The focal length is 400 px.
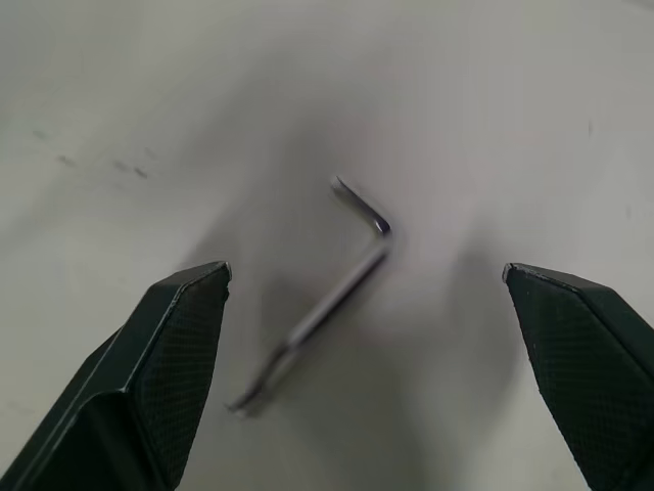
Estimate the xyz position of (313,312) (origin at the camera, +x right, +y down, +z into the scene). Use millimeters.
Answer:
(-2, 18, 108)

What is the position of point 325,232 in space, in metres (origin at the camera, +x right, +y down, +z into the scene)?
(0.001, -0.004, 0.117)

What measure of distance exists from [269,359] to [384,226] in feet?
0.164

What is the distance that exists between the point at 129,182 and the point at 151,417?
8.2 centimetres

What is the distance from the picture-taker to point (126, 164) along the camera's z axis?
0.123 metres

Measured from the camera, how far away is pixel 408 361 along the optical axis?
10.5cm

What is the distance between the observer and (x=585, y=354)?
2.75 inches

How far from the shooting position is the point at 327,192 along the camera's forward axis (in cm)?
12.2

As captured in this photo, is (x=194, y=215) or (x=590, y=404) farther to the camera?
(x=194, y=215)

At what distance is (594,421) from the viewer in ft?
0.218

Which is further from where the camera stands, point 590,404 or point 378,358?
point 378,358

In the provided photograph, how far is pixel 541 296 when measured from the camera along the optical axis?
0.280 feet

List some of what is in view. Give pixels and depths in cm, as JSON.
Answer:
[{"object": "loose hex key", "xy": [332, 297], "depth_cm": 11.0}]

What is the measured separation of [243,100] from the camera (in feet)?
0.432

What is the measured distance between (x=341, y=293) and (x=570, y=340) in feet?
0.180

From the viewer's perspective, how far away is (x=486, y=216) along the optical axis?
0.400 feet

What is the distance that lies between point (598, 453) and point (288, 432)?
6.2 centimetres
